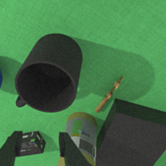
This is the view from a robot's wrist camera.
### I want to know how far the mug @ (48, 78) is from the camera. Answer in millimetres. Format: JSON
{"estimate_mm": 327}

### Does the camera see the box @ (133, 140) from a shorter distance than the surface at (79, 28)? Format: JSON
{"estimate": false}

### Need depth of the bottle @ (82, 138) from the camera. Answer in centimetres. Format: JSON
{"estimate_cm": 32.7}

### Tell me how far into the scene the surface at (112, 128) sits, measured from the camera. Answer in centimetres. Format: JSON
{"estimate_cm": 34.0}

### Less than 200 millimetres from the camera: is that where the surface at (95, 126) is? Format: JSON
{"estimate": false}

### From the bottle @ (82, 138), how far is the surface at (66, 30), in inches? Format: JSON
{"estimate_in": 6.2}

